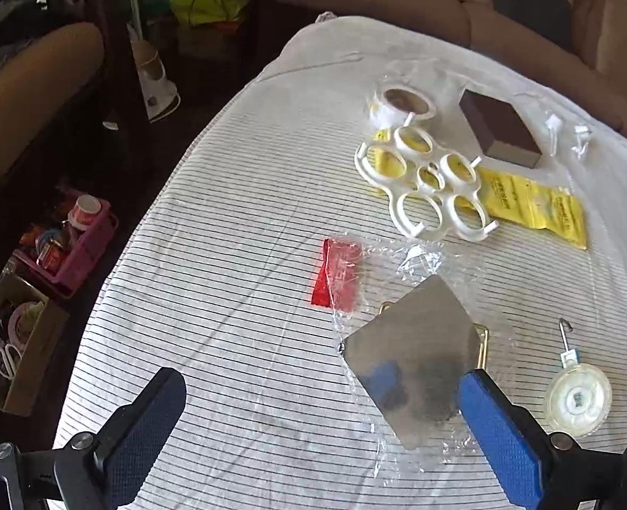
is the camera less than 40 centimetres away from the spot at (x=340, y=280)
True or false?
True
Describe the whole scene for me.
A pale striped cloth covers a surface holding assorted small items, including a shiny metal plate on clear plastic, a white piece with ring-shaped openings, a yellow packet and a dark brown block. Two gripper fingers with blue pads reach in from the bottom. Brown seating is visible behind, and containers of odds and ends sit on the left.
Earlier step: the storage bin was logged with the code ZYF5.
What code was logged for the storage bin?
ZYF5
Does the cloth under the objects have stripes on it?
Yes, the cloth has thin dark stripes.
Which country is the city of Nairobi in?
Nairobi is in Kenya.
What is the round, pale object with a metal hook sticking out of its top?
A round dial-like device with a hook
